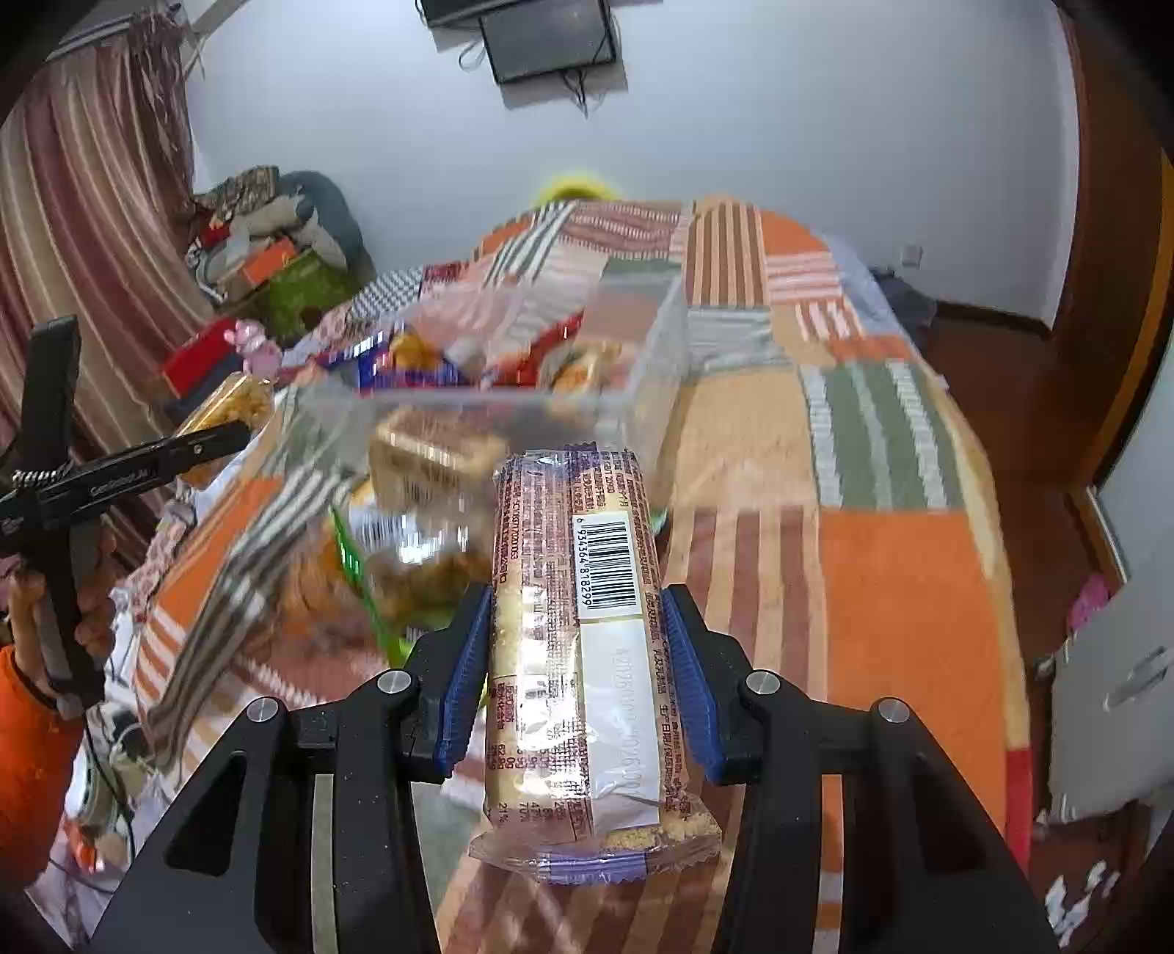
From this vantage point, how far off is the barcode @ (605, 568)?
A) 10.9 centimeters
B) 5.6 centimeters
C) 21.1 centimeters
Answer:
A
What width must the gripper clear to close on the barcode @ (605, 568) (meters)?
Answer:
0.014 meters
